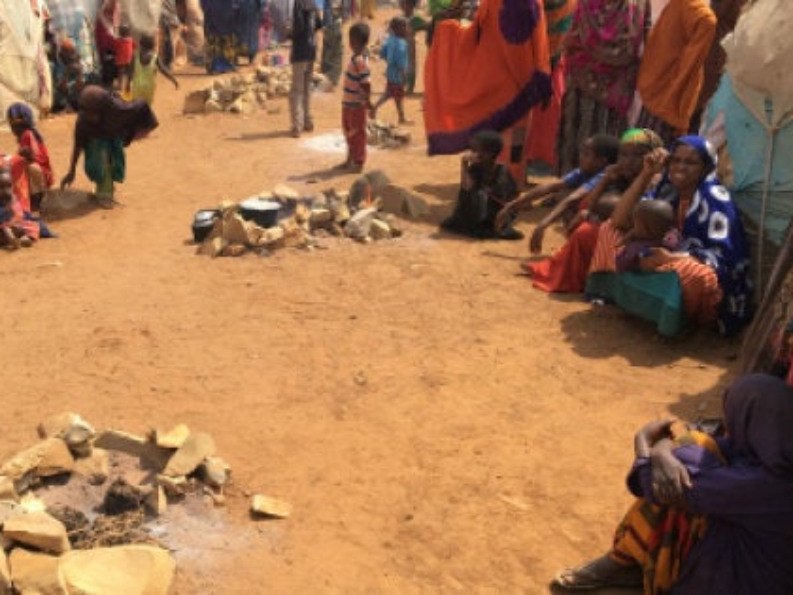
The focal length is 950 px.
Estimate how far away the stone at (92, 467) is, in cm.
380.6
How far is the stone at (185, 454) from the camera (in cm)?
375.6
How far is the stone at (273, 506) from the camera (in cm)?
360.4
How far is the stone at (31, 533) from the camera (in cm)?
323.6
